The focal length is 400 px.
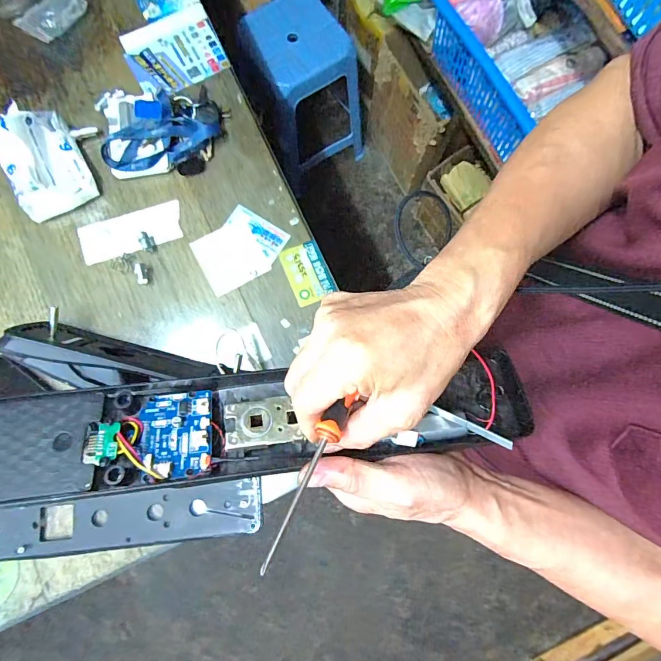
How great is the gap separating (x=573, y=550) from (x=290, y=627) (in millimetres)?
1277

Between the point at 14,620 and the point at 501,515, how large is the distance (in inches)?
23.47

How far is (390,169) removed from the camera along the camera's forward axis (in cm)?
143.1

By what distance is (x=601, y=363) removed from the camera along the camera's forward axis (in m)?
0.247

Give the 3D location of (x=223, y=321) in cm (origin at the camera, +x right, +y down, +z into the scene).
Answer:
(-14.6, -1.3, 53.6)

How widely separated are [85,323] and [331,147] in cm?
103.7

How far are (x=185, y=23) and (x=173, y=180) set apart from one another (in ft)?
0.888

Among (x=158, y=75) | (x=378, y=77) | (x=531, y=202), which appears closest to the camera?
(x=531, y=202)

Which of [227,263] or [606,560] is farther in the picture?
[227,263]

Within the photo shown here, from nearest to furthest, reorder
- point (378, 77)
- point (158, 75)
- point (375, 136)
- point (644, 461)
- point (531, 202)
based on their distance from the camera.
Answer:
point (644, 461), point (531, 202), point (158, 75), point (378, 77), point (375, 136)

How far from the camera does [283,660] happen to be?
4.032 feet

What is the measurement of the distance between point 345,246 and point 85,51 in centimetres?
87.8

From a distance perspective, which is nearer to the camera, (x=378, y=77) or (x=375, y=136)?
(x=378, y=77)

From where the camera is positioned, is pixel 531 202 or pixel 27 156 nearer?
pixel 531 202

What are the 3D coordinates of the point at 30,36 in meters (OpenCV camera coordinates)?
(-0.462, -0.454, 0.609)

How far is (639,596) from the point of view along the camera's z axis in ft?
0.866

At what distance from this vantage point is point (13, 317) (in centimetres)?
54.8

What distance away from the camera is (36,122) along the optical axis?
21.82 inches

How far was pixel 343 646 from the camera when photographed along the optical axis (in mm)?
1231

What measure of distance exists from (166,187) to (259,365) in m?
0.301

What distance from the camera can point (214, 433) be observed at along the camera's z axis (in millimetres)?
279

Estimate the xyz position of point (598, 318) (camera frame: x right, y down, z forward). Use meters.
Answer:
(0.174, -0.008, 0.259)

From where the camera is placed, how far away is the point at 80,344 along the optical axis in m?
0.486
